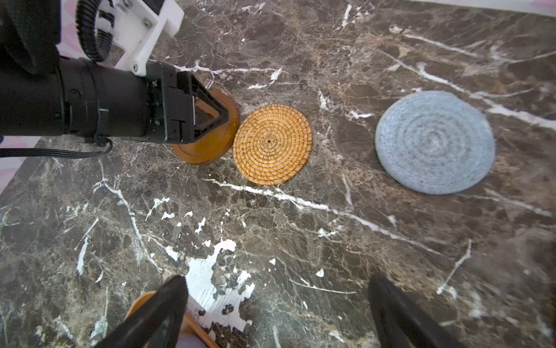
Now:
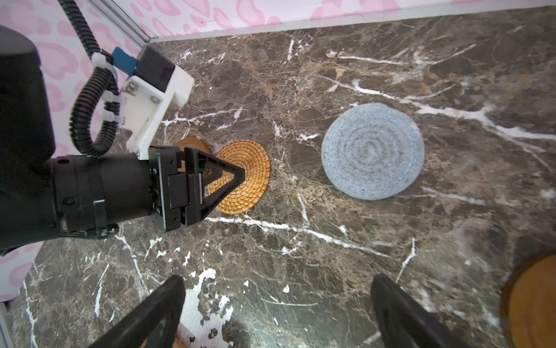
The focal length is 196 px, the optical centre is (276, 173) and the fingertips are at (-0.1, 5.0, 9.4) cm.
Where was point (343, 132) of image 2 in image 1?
[404, 117]
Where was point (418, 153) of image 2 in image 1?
[487, 153]
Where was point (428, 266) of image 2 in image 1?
[484, 270]
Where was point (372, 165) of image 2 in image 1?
[435, 157]
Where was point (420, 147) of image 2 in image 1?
[491, 147]
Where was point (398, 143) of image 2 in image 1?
[466, 139]
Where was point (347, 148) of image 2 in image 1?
[407, 135]
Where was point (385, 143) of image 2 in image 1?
[452, 136]
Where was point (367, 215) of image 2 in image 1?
[420, 208]
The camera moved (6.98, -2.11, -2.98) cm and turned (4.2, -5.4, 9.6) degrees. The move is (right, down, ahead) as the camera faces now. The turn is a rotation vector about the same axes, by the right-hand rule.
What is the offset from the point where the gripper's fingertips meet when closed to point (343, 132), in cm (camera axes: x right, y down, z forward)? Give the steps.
In image 1: (404, 117)
Lens distortion: small
Without the rotation = (404, 117) rotated by (-4.2, 5.4, -9.6) degrees = (418, 106)
Parallax in x = 418 - 343 = 75 px
Pixels from centre = 418 - 276 = 142 px
Depth = (focal length * move right - pixels from centre * move ahead) / parallax = (196 * 6.98 - 142 * (-2.98)) / 75 = (1368.08 - (-423.16)) / 75 = 1791.24 / 75 = 23.9 cm
Right of the camera: about 8.3 cm
Down from the camera: about -4.7 cm
From the fingertips = (right, down, depth) - fingertips = (8.3, -4.7, 23.9) - (-0.1, 5.0, 9.4) = (8.4, -9.7, 14.5) cm
If I closed now, would that point be between the fingertips? no
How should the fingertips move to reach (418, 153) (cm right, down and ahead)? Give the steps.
In image 1: (487, 153)
Lens distortion: small
Without the rotation = (487, 153) rotated by (-4.2, 5.4, -9.6) degrees = (522, 126)
Parallax in x = 522 - 418 = 104 px
Pixels from centre = 522 - 276 = 246 px
Depth = (focal length * move right - pixels from centre * move ahead) / parallax = (196 * 6.98 - 246 * (-2.98)) / 104 = (1368.08 - (-733.08)) / 104 = 2101.16 / 104 = 20.2 cm
Right of the camera = (x - centre x) * depth / focal length = (418 - 276) * 20.2 / 196 = 14.6 cm
Down from the camera = (y - centre y) * depth / focal length = (153 - 173) * 20.2 / 196 = -2.1 cm
From the fingertips = (right, down, depth) - fingertips = (14.6, -2.1, 20.2) - (-0.1, 5.0, 9.4) = (14.7, -7.1, 10.8) cm
If I closed now, would that point be between the fingertips? no
